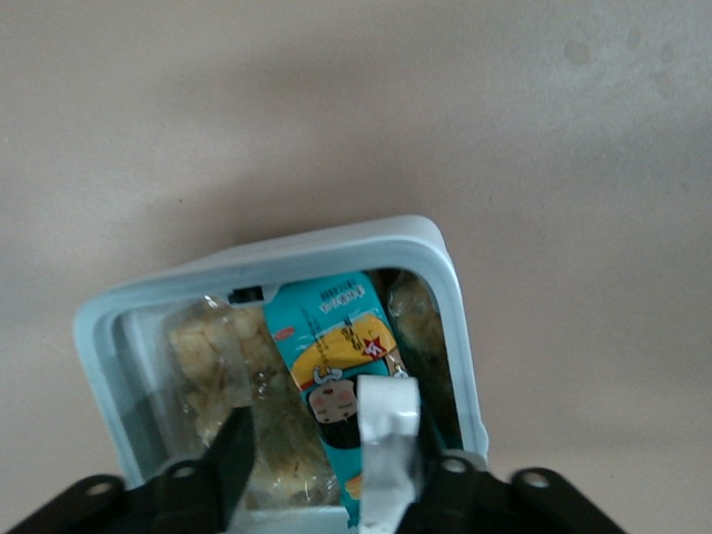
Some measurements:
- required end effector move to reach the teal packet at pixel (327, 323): 0.002 m to the left, 0.036 m up and 0.016 m forward
